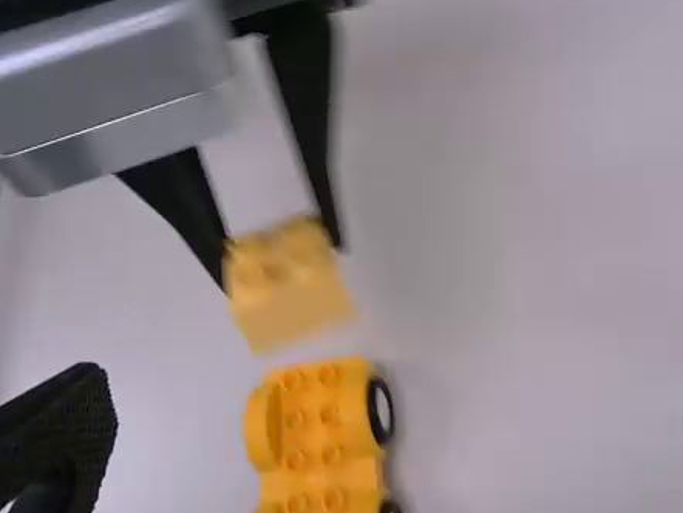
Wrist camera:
To get the yellow car sharp after focusing on the yellow block at (288,289), would the focus have to move farther out? yes
If the rule is 'grab the yellow car unless it is closer to the camera than the yellow block at (288,289)', should the yellow car be grabbed? yes
